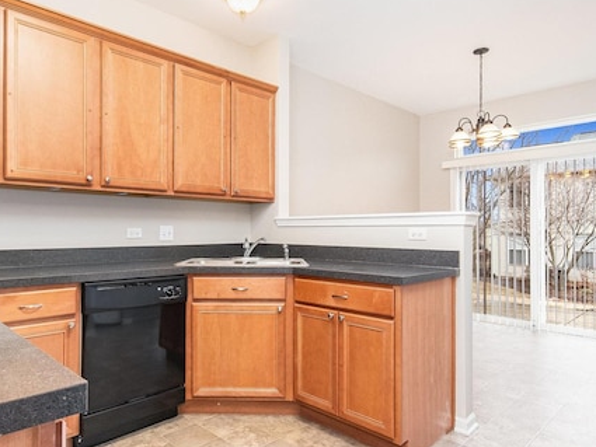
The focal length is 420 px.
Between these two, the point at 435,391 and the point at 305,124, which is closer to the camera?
the point at 435,391

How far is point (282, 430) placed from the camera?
7.98ft

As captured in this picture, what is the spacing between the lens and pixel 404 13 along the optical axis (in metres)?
3.36

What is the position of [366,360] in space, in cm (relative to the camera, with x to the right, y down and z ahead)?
(35, 72, 225)

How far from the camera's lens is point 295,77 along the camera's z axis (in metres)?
4.28

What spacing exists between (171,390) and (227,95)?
6.74ft

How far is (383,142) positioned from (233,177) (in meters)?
2.98

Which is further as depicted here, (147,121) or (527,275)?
(527,275)

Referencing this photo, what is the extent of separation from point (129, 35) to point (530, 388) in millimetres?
3727

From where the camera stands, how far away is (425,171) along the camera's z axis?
20.4ft

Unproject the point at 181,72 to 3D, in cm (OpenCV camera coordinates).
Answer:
(-80, -103, 280)

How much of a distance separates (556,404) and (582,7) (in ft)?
9.39

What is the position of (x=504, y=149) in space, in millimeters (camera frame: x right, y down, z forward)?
(2530, -925, 5521)

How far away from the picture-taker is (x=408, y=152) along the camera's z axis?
6.07m

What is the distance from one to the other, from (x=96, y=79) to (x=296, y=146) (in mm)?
2215

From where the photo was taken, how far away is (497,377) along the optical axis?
3446mm

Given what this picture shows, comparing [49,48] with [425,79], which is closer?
[49,48]

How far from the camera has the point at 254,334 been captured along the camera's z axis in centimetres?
259

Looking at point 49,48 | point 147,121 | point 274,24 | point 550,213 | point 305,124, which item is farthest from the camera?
point 550,213

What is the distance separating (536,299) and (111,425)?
488cm

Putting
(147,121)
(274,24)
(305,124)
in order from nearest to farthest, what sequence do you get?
(147,121) → (274,24) → (305,124)

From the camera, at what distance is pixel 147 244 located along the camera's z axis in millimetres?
2965

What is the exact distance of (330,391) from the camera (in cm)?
242
